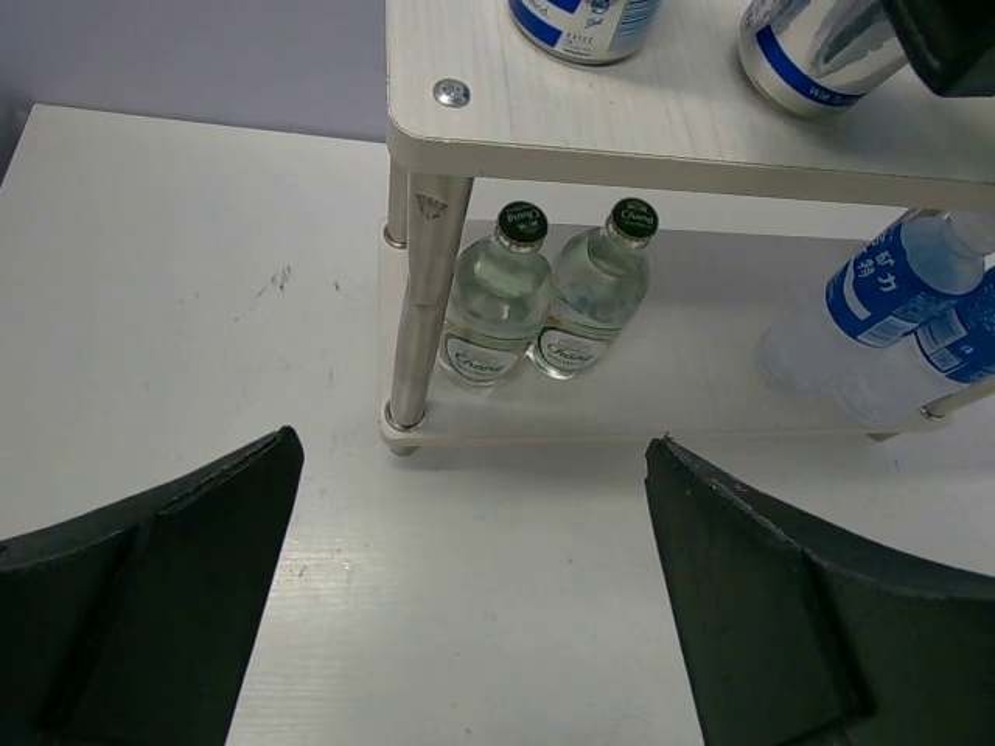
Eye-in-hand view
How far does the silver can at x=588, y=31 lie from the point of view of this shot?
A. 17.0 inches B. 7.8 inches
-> B. 7.8 inches
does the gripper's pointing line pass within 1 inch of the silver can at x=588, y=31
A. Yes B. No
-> B. No
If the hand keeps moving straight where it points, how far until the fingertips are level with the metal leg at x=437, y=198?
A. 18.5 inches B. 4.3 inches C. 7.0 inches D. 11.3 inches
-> B. 4.3 inches
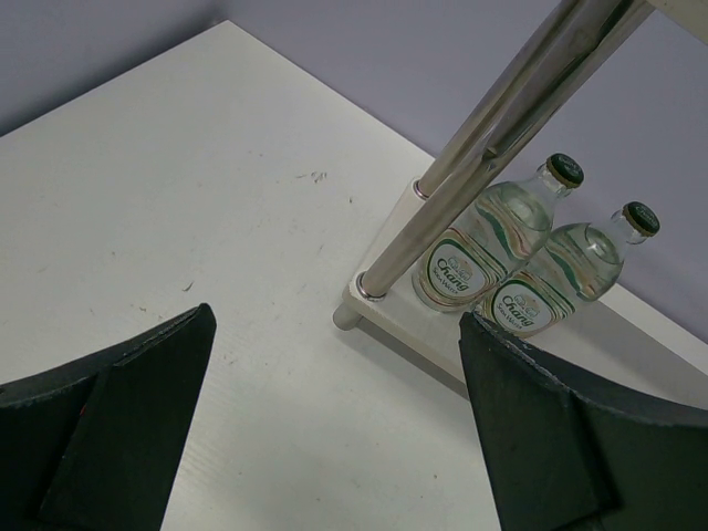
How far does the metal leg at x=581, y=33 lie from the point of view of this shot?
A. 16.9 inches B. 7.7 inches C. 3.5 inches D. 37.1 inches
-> B. 7.7 inches
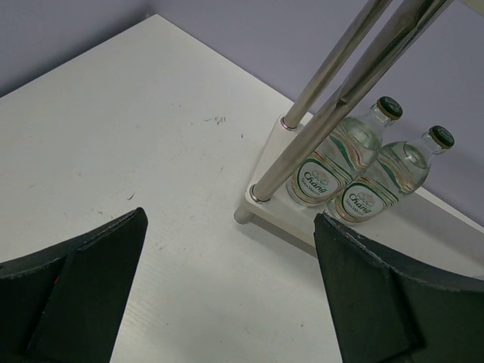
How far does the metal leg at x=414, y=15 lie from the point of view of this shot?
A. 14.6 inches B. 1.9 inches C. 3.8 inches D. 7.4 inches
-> D. 7.4 inches
